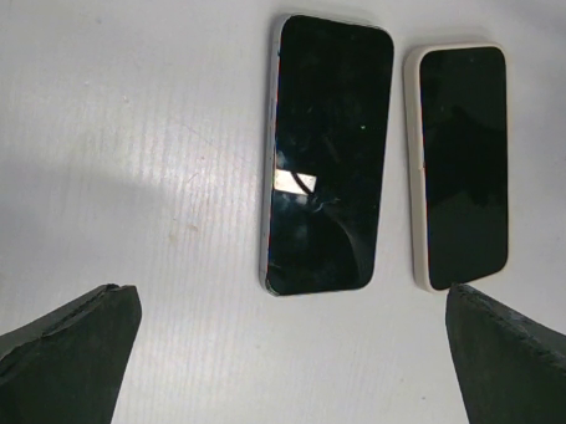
Who's farther from the camera here, the spot at pixel column 499, row 337 or the spot at pixel column 209, row 37? Answer: the spot at pixel column 209, row 37
Who's farther from the camera here, the spot at pixel column 255, row 47 or the spot at pixel column 373, row 402? Answer: the spot at pixel column 373, row 402
Who's farther from the camera here, the spot at pixel column 378, row 44 or the spot at pixel column 129, row 230? Answer: the spot at pixel column 378, row 44
Estimate the true distance between the spot at pixel column 378, row 44 and the spot at pixel column 209, row 37. Answer: 93mm
Please compute the straight-line distance between the spot at pixel column 129, row 230 and the spot at pixel column 255, row 47. Answer: 108mm
Guess how far the spot at pixel column 139, row 387 is from the lens. Answer: 264mm
